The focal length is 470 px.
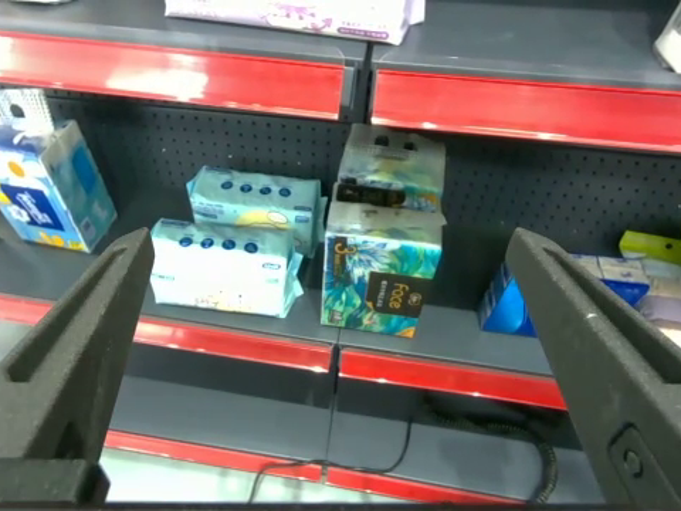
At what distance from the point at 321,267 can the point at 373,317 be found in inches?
5.56

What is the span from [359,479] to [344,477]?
0.030m

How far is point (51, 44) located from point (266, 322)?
1.354ft

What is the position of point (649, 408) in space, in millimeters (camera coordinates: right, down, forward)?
(51, 25, 81)

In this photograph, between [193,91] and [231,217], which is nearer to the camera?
[193,91]

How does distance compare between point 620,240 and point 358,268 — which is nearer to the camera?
point 358,268

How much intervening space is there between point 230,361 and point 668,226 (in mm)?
839

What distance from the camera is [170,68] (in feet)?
1.173

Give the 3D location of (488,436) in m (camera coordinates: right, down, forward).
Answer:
(0.289, 0.356, 0.937)

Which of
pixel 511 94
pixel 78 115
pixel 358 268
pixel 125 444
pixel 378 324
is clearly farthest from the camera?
pixel 125 444

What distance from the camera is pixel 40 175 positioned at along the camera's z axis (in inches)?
24.00

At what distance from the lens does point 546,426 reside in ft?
3.093

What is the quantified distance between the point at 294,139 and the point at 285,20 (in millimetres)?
365

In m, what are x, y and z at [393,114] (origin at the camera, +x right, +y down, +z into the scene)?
(0.040, -0.107, 0.358)

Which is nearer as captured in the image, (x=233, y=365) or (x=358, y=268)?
(x=358, y=268)

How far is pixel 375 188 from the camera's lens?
0.572 meters

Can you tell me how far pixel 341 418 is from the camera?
3.080 ft

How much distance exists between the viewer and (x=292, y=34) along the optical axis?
0.376 metres

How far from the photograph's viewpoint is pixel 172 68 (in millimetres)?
358

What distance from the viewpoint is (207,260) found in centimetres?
60.7

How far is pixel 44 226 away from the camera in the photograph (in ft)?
2.259

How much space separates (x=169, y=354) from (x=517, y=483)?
74.7 centimetres

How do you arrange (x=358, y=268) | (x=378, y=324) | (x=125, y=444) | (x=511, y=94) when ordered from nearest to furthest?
(x=511, y=94) → (x=358, y=268) → (x=378, y=324) → (x=125, y=444)
